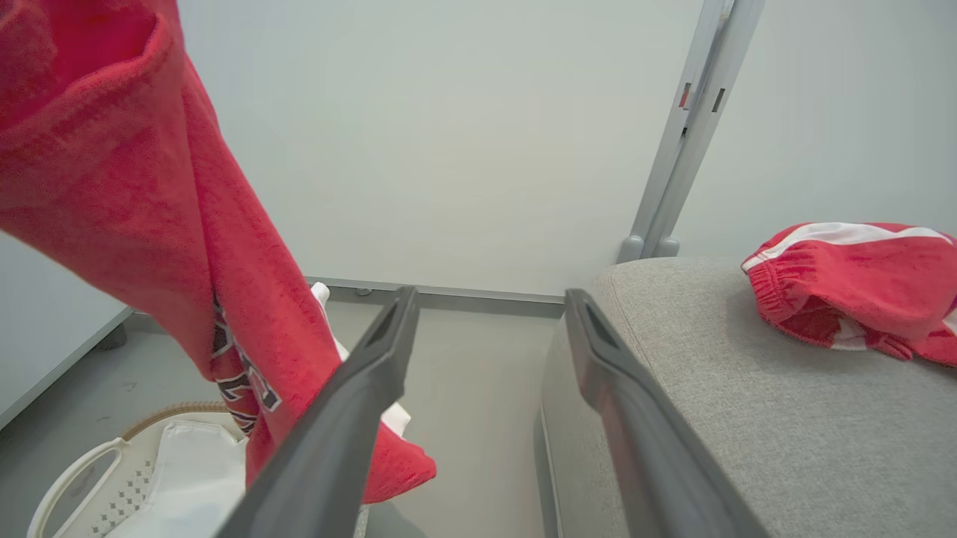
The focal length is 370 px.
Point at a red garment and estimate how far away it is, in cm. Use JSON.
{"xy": [852, 281], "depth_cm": 24.0}
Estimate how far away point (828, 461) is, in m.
0.21
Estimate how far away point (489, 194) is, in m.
0.66
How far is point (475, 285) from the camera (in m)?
0.77
